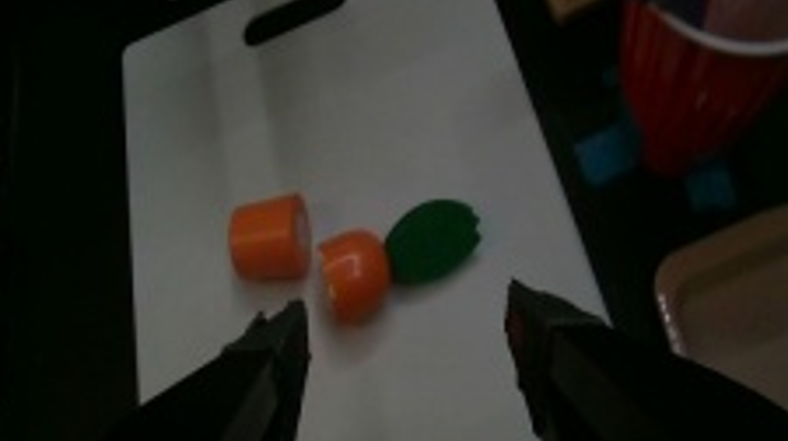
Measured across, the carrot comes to 3.7 cm.
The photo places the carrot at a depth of 30.3 cm.
